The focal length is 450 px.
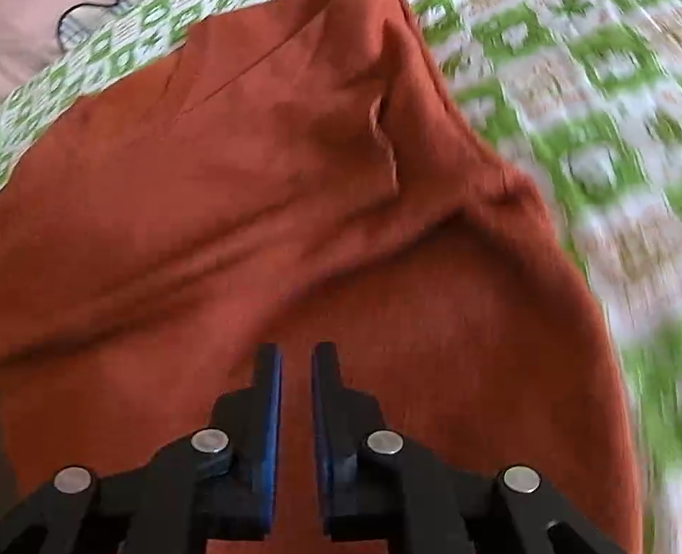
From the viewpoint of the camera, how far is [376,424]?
0.088 meters

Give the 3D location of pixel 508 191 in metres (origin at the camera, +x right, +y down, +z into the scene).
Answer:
(0.062, -0.030, 0.153)

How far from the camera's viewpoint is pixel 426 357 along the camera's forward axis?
146 mm

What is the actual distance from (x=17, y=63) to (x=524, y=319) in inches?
25.96

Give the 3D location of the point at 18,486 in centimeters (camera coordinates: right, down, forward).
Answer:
(-18.4, 13.0, 19.1)

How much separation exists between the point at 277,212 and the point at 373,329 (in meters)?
0.073

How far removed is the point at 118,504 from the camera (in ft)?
0.210

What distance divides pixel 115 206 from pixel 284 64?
0.485 feet

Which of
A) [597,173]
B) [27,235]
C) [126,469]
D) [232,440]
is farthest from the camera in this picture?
[27,235]

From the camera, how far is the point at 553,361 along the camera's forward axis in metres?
0.122

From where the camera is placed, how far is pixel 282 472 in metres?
0.153

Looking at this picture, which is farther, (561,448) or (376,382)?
(376,382)

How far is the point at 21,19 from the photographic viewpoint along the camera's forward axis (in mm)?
376

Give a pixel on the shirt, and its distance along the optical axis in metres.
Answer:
(283, 214), 0.196 metres

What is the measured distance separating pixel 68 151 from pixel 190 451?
359 millimetres

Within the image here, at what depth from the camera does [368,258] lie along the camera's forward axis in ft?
0.576

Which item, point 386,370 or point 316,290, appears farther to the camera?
point 316,290

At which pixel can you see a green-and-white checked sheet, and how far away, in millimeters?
(659, 69), 146 millimeters

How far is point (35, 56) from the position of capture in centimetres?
43.5
